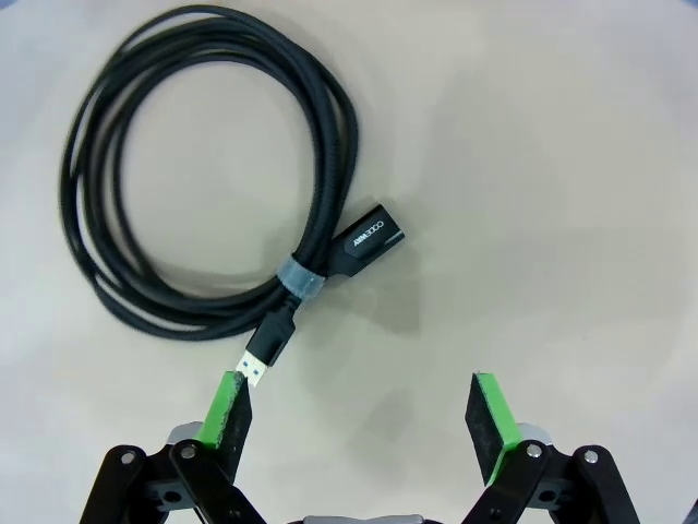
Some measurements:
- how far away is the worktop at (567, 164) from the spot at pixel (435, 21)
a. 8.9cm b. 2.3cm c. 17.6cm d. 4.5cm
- a
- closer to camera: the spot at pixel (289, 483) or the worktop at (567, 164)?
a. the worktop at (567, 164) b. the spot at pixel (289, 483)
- a
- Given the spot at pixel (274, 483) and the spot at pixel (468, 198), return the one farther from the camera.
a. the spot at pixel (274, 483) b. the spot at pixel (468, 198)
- a
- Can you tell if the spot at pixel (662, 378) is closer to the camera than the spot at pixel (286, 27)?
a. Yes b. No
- b
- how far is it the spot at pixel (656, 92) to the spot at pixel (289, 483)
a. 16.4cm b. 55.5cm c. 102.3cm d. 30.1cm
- d
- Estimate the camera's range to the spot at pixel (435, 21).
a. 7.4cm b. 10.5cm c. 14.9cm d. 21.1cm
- c
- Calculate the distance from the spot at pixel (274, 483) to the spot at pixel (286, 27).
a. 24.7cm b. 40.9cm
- a
